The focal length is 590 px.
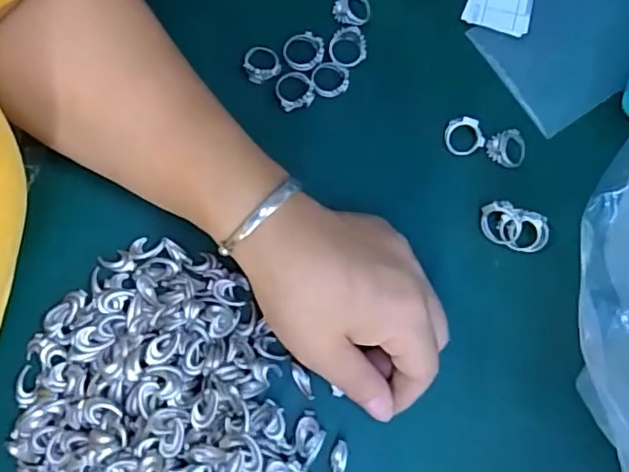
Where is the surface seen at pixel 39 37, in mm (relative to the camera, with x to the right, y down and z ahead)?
(-122, -88, 246)

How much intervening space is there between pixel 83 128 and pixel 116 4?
0.204 feet

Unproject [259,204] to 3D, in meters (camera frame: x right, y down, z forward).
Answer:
(-0.025, -0.015, 0.264)

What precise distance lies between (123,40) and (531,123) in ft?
0.768

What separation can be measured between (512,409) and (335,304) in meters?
0.132

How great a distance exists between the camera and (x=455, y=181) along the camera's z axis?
341 millimetres

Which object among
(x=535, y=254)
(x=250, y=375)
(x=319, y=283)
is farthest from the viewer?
(x=535, y=254)

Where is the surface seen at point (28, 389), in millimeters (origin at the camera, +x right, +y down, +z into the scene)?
(-145, 78, 293)

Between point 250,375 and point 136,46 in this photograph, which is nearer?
point 136,46

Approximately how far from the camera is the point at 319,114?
13.43 inches

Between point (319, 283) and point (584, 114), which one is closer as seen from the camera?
point (319, 283)

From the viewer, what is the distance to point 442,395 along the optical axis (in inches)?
12.80

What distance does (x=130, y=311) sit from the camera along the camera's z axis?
0.300 m

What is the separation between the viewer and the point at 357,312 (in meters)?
0.263

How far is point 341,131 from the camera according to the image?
34.0cm

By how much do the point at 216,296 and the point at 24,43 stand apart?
15.3cm

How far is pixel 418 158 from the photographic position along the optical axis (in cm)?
34.1

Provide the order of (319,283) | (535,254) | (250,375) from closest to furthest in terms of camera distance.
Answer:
(319,283) → (250,375) → (535,254)

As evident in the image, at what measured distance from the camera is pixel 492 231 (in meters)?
0.337

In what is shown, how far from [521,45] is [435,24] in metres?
0.053

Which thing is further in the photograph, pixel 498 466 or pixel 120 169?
pixel 498 466

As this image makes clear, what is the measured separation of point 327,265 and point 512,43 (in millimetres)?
198

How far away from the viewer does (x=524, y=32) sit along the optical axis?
0.358 m
